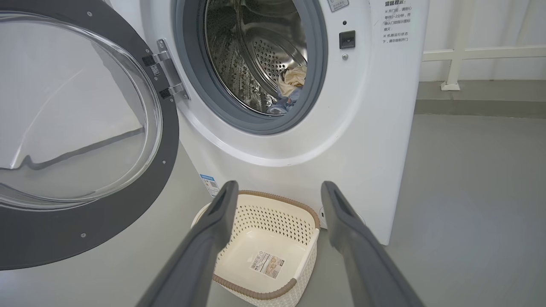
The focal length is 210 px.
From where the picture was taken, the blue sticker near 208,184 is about 71.4 centimeters away.
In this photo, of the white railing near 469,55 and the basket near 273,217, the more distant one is the white railing.
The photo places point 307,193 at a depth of 48.9 centimeters.
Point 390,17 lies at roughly 23.6 centimeters from the camera.
